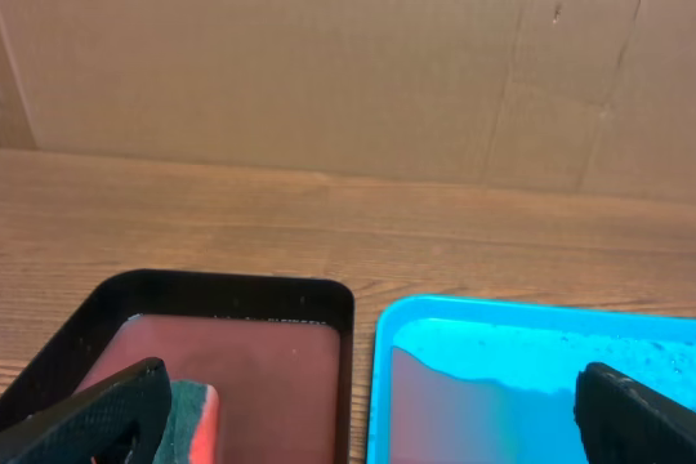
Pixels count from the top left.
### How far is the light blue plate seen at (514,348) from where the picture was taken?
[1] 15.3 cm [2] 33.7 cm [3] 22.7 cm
[2] 33.7 cm

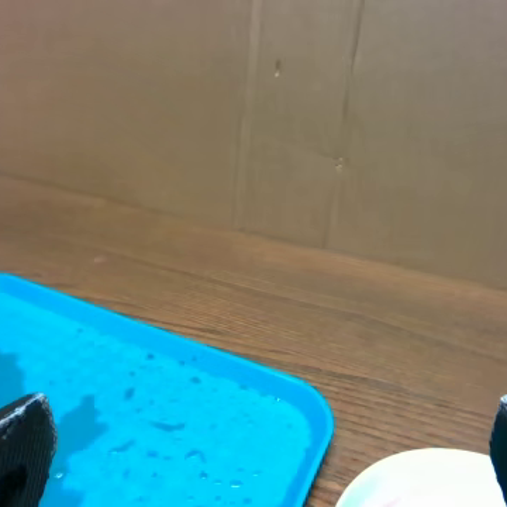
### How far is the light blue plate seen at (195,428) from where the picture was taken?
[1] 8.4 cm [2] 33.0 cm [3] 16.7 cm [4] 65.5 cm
[2] 33.0 cm

